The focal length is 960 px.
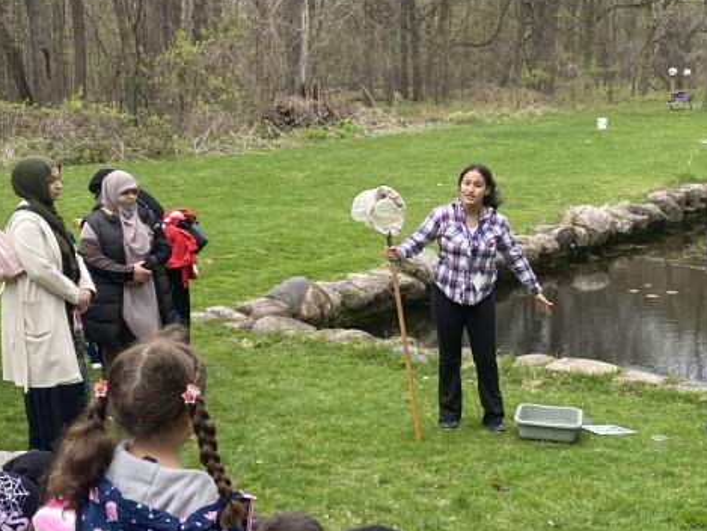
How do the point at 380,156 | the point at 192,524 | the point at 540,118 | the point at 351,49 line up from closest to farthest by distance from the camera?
1. the point at 192,524
2. the point at 380,156
3. the point at 540,118
4. the point at 351,49

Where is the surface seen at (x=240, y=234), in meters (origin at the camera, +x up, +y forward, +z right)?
(0.39, 12.27, -1.42)

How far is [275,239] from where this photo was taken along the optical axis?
39.6 ft

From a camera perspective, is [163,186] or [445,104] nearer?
[163,186]

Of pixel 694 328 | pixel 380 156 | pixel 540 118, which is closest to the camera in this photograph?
pixel 694 328

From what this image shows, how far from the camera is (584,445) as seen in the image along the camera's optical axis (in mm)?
5938

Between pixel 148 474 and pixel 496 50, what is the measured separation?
35417mm

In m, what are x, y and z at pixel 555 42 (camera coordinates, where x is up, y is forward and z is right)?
(8.18, 34.75, 7.44)

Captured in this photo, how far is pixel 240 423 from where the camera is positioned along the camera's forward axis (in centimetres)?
641

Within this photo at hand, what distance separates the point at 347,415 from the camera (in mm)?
6593

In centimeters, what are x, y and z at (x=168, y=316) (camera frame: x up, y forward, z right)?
(-34, 655, -124)

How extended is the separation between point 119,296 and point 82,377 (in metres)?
0.74

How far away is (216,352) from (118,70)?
14.7 metres

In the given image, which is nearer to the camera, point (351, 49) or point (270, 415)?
point (270, 415)

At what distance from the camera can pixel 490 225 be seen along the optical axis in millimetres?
5924

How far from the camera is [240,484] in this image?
537 cm

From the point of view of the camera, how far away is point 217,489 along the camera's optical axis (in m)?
2.54

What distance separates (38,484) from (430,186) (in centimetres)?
1262

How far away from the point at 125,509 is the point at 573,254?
36.8ft

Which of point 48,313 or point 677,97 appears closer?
point 48,313

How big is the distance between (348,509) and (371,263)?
623 cm

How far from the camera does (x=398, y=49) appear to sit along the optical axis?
35180 mm

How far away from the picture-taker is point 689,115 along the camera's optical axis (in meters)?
27.8
